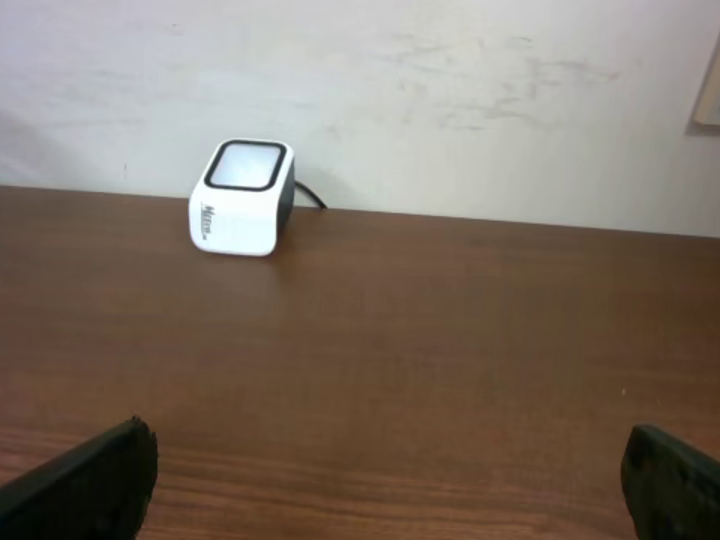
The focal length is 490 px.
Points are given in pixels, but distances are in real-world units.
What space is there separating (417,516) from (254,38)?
0.515 meters

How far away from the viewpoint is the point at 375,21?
53.6cm

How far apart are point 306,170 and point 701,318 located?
46.6 centimetres

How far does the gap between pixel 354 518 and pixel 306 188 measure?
45.2cm

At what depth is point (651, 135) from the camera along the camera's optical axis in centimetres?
57.1

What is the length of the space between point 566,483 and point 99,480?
27.7 cm

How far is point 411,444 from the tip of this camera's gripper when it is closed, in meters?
0.225

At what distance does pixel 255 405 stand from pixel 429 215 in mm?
386

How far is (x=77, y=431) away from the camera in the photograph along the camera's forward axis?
0.309m

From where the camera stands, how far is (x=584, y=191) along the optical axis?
61.2 cm

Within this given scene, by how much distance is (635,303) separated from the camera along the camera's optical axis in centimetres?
45.9

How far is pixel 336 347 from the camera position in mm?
388

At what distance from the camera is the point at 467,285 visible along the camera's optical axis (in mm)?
479

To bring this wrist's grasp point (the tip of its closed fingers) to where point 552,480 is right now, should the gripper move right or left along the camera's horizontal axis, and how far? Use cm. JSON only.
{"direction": "right", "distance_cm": 11.0}

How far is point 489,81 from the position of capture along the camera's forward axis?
0.556 metres

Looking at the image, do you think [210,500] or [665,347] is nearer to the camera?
[210,500]

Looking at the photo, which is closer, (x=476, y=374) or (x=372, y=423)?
(x=372, y=423)

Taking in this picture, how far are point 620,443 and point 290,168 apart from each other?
0.407m

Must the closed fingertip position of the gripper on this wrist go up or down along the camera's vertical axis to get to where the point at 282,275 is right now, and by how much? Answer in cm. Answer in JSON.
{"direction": "up", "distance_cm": 2.9}

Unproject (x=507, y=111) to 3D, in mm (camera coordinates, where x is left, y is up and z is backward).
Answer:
(-177, 189, -571)

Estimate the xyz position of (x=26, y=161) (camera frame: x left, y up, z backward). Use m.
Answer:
(0.435, 0.142, -0.655)

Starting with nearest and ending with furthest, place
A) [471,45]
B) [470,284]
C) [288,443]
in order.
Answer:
[288,443]
[470,284]
[471,45]

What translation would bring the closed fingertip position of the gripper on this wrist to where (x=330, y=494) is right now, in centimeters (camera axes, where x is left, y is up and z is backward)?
(2.1, -9.1, -17.9)

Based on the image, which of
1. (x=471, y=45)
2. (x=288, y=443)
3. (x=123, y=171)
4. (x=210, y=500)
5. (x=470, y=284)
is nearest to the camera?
(x=210, y=500)

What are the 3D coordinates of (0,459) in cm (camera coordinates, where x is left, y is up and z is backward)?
(20.6, -10.9, -29.0)

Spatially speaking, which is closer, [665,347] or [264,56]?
[665,347]

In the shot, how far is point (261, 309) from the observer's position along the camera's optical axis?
0.432 m
